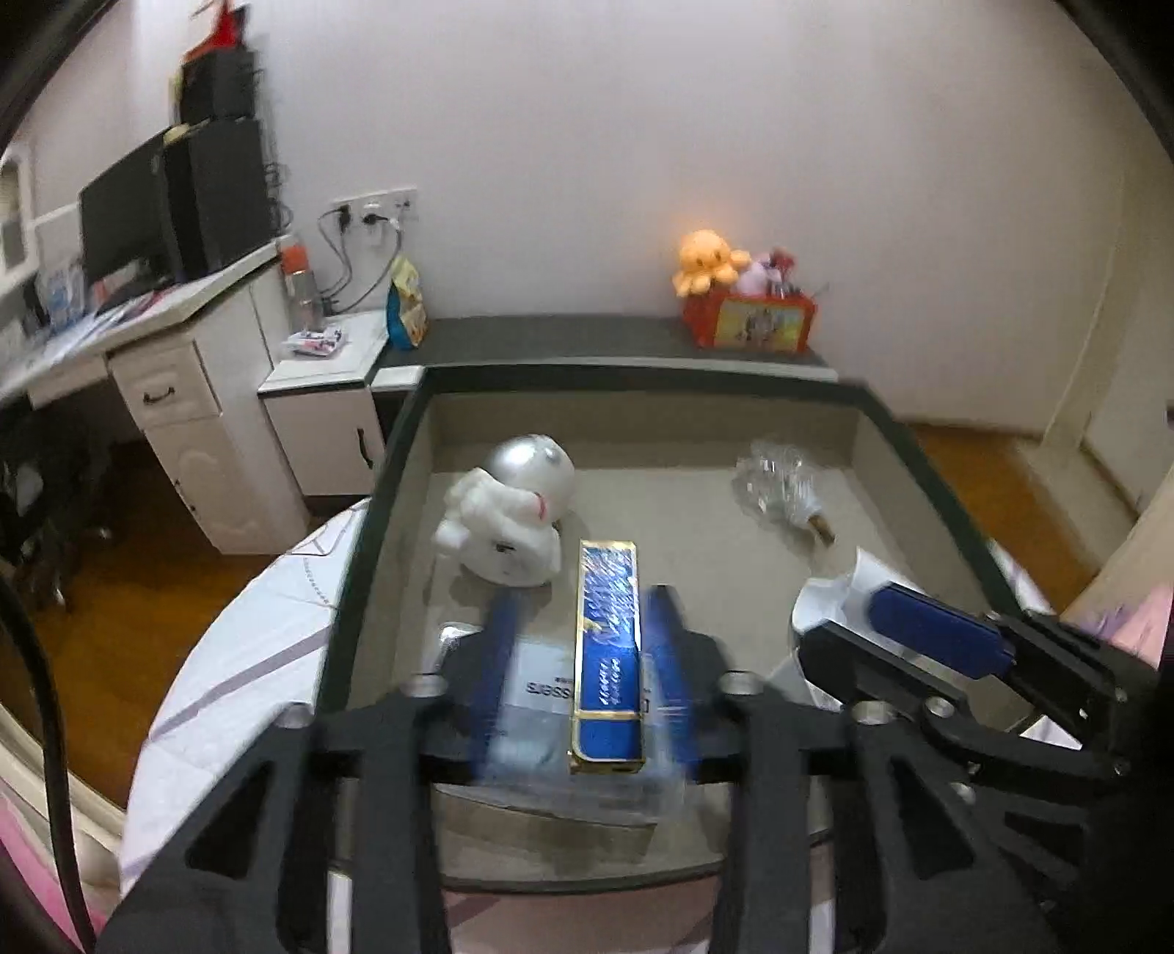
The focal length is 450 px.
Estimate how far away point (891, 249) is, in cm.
106.1
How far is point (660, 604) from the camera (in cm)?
11.2
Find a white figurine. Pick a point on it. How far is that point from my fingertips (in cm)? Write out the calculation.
Where the fingertips would meet: at (576, 601), depth ≈ 13.1 cm
White figurine: at (499, 518), depth ≈ 16.8 cm
Ahead = object depth − fingertip depth = 16.8 − 13.1 = 3.7 cm
Right of the fingertips ≈ -2.9 cm
Down from the fingertips ≈ -2.2 cm
Total distance = √(ahead² + right² + down²) = √(3.7² + (-2.9)² + (-2.2)²) = 5.2 cm
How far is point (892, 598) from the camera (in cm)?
11.8
